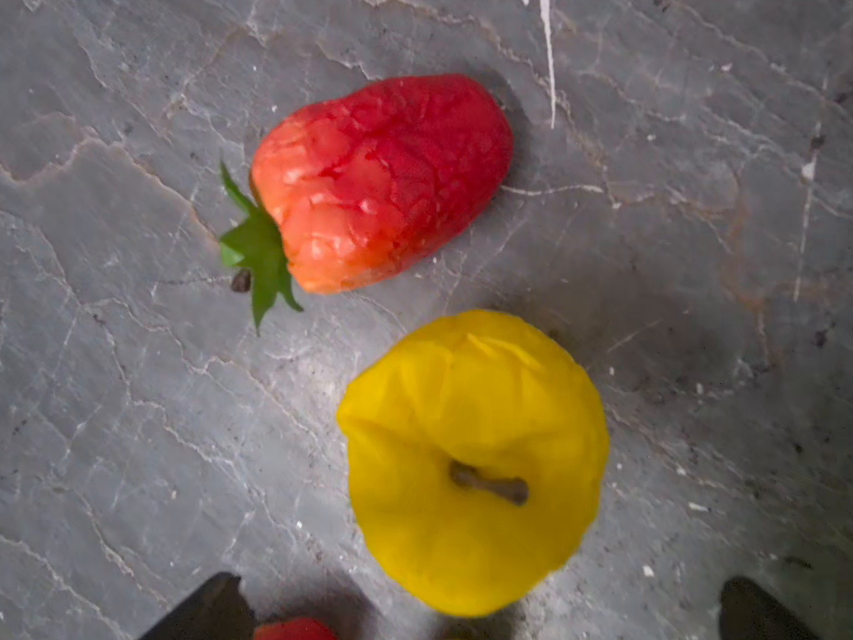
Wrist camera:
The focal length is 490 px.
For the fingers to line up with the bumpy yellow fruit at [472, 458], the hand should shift 4 millimetres left.
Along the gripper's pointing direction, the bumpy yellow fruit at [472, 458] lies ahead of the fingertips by 20 millimetres.
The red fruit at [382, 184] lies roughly 90 millimetres from the fingertips.
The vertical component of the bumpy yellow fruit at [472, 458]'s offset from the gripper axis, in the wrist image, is 14 millimetres up.
